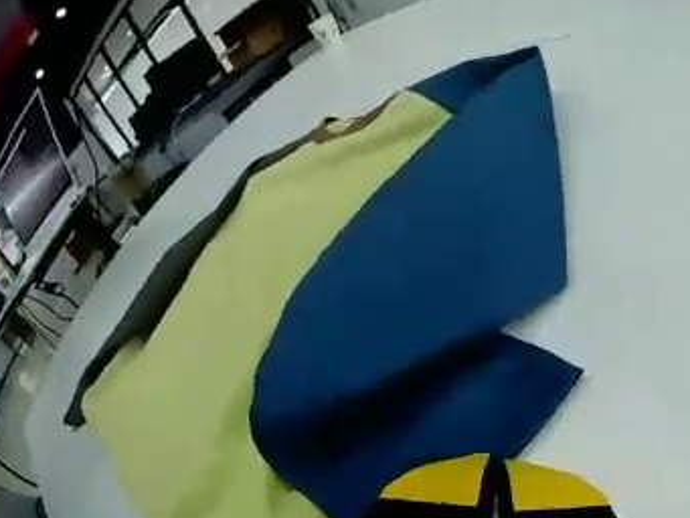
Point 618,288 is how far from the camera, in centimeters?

12.9 cm

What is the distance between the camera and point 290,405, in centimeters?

14.6 cm

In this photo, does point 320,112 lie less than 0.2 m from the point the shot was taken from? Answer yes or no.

no

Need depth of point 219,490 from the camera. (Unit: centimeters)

16.9 cm

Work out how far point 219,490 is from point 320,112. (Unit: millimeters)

453 mm

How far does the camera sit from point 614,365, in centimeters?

11.1 cm

